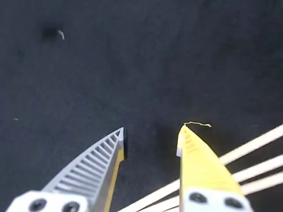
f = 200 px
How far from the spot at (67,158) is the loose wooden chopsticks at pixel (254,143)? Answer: Around 142 mm.
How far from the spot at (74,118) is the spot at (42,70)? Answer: Around 55 mm.
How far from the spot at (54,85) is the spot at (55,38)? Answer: Around 43 mm.
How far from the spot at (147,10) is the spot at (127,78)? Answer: Around 57 mm.
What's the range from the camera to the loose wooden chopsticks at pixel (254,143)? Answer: Around 133 mm.
